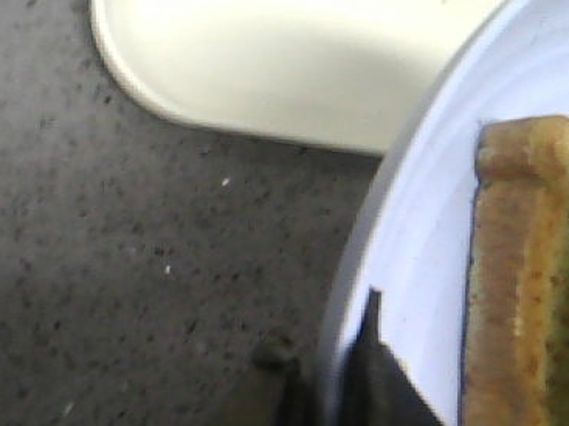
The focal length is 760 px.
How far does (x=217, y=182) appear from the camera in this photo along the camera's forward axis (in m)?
0.261

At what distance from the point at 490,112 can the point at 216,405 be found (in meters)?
0.128

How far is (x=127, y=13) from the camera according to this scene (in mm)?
257

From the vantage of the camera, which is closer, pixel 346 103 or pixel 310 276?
pixel 310 276

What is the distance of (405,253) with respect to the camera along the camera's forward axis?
154mm

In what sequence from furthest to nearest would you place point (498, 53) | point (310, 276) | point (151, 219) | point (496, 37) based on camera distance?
point (310, 276) → point (151, 219) → point (498, 53) → point (496, 37)

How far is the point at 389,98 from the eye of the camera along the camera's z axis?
1.020 ft

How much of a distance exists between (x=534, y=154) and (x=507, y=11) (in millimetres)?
37

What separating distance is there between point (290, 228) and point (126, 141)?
6.4cm

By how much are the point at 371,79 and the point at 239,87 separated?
6.3 centimetres

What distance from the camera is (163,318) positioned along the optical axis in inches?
9.37

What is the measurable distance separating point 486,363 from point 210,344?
0.343ft

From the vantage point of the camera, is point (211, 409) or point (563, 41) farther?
point (211, 409)

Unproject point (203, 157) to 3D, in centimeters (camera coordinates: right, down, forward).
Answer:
(-2.7, -1.9, 26.0)

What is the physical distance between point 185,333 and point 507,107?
123mm

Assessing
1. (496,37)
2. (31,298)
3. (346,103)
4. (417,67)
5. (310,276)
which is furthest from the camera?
(417,67)

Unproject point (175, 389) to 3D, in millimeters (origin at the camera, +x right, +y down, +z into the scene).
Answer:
(-33, 54, 234)

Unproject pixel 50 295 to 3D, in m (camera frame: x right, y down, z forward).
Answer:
(-0.067, 0.024, 0.223)

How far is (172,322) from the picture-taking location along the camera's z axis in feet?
0.784

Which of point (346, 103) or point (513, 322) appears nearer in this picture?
point (513, 322)

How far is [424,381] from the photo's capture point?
0.162 metres

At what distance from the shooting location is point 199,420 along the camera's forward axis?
0.235 m

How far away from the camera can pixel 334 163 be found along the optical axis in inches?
11.39
